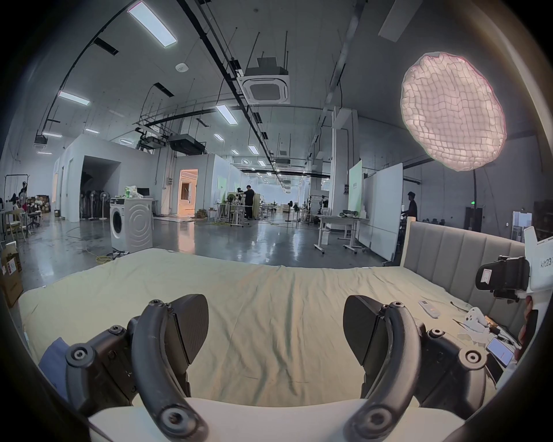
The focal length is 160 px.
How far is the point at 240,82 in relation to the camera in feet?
7.90

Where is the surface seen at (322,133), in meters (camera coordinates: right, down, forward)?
(2.046, -3.898, 6.457)

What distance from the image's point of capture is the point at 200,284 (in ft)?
2.19

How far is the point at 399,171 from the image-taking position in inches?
89.03

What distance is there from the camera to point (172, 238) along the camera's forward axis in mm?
3286

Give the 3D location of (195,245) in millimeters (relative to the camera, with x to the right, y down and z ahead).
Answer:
(-1643, 480, 3032)

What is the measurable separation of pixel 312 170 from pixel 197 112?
539.6 centimetres

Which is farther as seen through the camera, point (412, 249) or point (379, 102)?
point (379, 102)

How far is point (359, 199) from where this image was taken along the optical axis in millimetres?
3662

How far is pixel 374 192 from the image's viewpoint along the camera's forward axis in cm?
332.3

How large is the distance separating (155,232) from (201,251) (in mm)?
2115

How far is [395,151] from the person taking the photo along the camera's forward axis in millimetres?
6245

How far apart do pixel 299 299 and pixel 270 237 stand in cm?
367.9

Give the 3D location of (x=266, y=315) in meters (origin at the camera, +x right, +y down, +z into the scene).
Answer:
(-0.036, 0.328, 0.514)

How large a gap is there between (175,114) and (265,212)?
6003mm

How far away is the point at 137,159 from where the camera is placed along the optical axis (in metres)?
5.04

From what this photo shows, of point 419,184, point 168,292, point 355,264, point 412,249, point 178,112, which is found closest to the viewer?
point 168,292

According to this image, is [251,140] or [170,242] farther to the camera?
[251,140]

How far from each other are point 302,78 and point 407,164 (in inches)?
261.13

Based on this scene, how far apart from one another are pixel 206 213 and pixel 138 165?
387.5cm

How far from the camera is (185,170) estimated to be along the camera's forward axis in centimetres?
668.9

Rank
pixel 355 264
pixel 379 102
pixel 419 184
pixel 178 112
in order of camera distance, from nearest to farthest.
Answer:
1. pixel 355 264
2. pixel 379 102
3. pixel 178 112
4. pixel 419 184

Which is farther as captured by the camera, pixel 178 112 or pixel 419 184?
pixel 419 184
